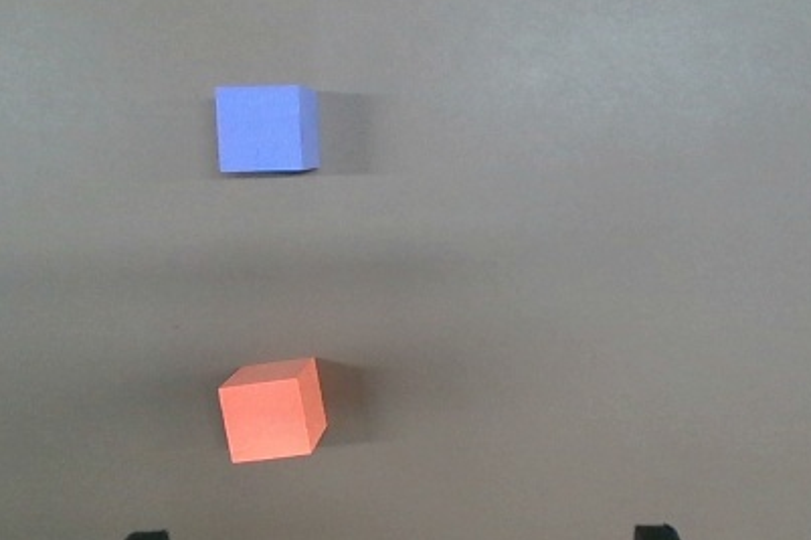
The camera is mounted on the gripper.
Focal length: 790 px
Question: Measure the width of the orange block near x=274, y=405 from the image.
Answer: Around 7.4 centimetres across.

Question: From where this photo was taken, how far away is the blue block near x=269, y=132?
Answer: That's 55.2 centimetres.

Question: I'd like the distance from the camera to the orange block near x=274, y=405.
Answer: I'd estimate 58.2 centimetres.

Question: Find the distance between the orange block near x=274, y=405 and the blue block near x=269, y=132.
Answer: 20.1 centimetres or so.

